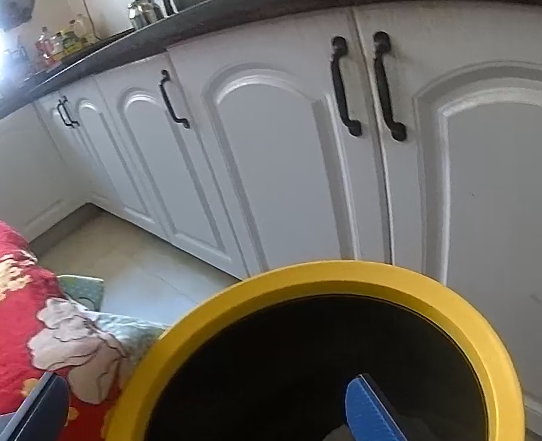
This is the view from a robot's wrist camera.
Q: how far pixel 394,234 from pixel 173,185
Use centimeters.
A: Around 61.8 cm.
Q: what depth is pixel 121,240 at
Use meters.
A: Around 1.485 m.
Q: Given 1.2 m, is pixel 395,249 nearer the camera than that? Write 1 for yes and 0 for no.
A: 1
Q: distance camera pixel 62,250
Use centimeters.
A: Around 157.3 cm.
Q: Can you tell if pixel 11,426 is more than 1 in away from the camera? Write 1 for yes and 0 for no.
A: 1
